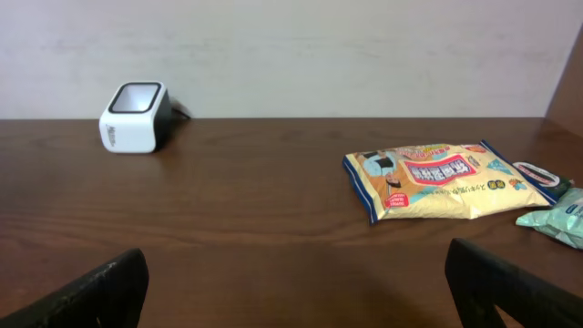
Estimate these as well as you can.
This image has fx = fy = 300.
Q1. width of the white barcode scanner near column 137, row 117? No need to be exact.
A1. ~4 in.

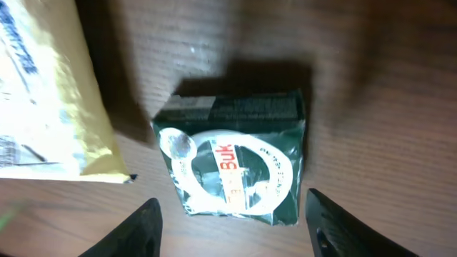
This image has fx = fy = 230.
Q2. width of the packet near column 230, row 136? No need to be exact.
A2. ~2 in.

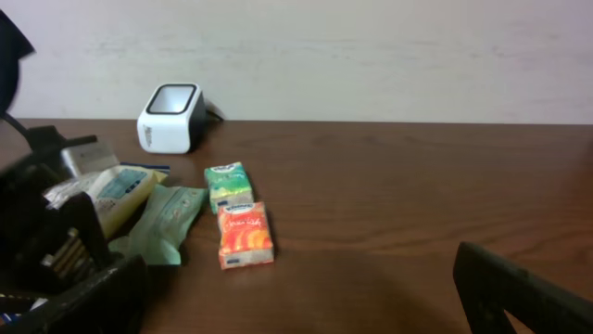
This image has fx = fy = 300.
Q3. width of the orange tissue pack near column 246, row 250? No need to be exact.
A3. ~2 in.

